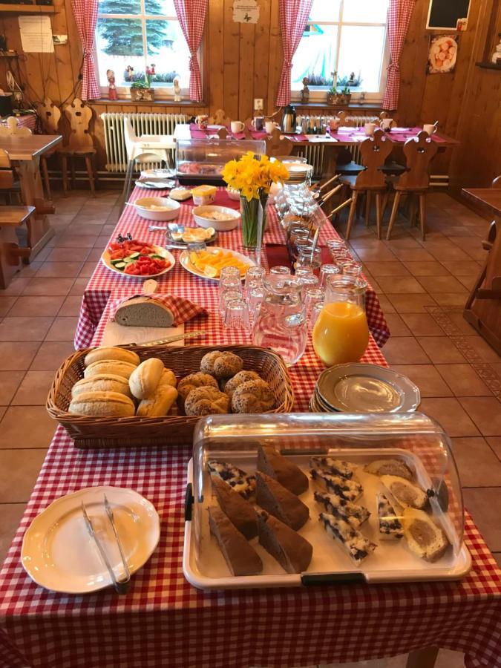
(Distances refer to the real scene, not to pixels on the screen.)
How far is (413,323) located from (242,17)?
385 cm

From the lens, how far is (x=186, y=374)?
1.29 meters

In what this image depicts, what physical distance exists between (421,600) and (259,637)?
269 mm

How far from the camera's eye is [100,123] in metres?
5.64

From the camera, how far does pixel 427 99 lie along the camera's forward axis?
5809 mm

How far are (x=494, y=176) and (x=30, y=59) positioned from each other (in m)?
4.84

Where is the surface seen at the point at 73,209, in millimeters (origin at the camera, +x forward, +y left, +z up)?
(5160, 1741, 1225)

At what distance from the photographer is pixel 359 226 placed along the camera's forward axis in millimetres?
5070

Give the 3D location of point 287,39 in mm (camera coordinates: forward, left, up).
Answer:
(5348, -379, 3005)

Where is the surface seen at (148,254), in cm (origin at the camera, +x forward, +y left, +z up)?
(202, 40, 31)

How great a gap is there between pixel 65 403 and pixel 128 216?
163 cm

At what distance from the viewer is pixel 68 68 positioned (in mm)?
5375

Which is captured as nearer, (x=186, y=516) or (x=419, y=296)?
(x=186, y=516)

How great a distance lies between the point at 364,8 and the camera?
5.55 m

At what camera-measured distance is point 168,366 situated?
128 centimetres

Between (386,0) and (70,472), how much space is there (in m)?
6.14

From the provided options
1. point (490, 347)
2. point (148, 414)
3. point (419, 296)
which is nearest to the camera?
point (148, 414)

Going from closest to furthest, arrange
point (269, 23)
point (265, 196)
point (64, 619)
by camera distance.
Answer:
1. point (64, 619)
2. point (265, 196)
3. point (269, 23)

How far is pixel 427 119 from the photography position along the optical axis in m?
5.91

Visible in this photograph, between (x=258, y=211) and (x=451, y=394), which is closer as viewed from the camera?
(x=258, y=211)

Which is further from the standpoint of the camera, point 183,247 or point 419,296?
point 419,296

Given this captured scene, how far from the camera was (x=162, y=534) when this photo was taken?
0.93 metres

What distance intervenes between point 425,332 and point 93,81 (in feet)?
14.2
